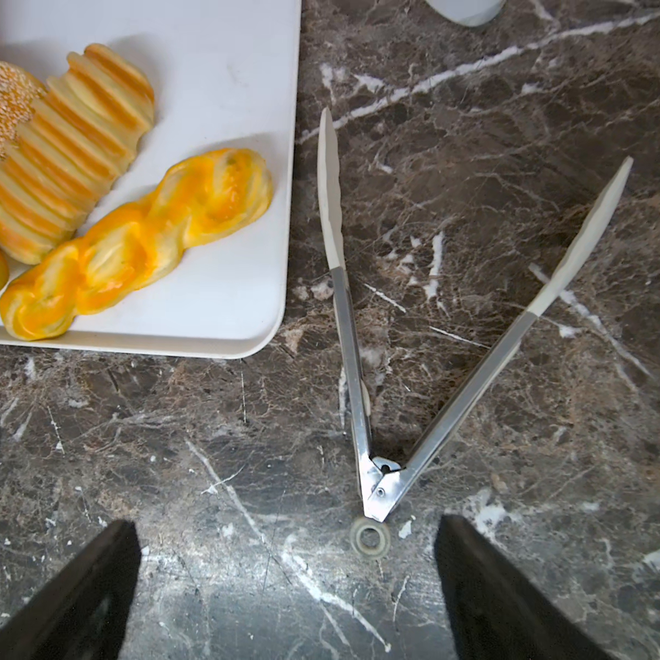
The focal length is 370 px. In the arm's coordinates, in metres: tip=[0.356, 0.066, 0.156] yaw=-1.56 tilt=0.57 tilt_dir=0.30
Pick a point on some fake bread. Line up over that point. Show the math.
Fake bread: at (69, 154)
Going straight down, the gripper lands at: (326, 430)
Offset right in the picture ≈ -0.159 m
Offset up in the picture ≈ 0.166 m
Picture right, in the arm's axes = (cos(yaw), sin(yaw)) = (cos(-1.56), sin(-1.56)) = (0.011, -1.000)
Picture up, in the arm's axes = (-sin(yaw), cos(yaw)) = (1.000, 0.011)
Move = offset right × picture right + offset up × picture up = -0.159 × (0.011, -1.000) + 0.166 × (1.000, 0.011) = (0.164, 0.161) m
New position = tip + move = (0.356, 0.066) + (0.164, 0.161) = (0.520, 0.227) m
Length of the move = √(0.164² + 0.161²) = 0.230 m
Lined up to begin with (within 0.02 m)? 0.230 ≥ 0.02, so no
